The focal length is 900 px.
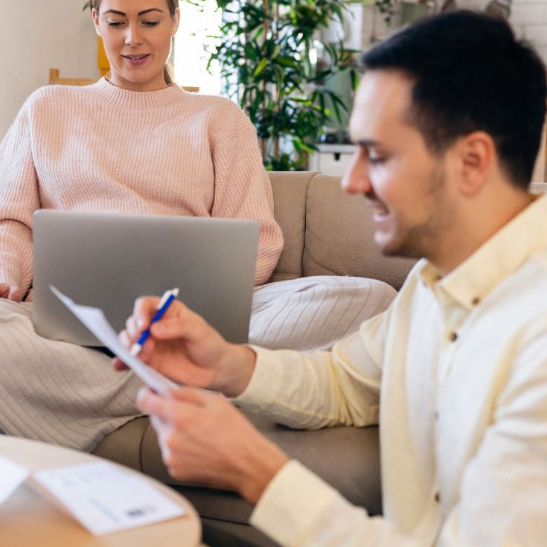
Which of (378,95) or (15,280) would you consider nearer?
(378,95)

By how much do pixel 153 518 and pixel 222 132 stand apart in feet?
4.39

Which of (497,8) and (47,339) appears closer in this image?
(47,339)

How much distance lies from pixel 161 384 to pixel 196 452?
72 mm

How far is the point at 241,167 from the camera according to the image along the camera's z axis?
6.81ft

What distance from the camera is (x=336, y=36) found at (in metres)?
5.05

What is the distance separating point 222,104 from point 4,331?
33.4 inches

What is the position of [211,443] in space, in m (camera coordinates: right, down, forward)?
(-0.06, 0.16, 0.83)

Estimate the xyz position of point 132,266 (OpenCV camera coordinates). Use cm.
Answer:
(-23, -1, 149)

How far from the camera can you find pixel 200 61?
14.5ft

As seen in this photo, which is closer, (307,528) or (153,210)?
(307,528)

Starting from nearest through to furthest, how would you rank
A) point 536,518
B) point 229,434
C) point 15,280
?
1. point 536,518
2. point 229,434
3. point 15,280

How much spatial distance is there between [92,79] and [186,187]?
1.79 meters

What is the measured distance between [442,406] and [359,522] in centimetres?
17

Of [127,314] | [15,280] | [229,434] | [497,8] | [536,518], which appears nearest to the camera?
[536,518]

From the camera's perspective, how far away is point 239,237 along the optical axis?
146 centimetres

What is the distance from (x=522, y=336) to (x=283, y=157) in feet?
10.5

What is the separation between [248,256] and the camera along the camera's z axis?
1.47 metres

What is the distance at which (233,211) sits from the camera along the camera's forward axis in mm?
2055

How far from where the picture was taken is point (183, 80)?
447 centimetres

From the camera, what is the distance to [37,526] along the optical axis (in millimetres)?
893

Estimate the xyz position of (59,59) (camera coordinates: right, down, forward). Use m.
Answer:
(-0.87, -0.87, 3.66)

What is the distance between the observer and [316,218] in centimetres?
218
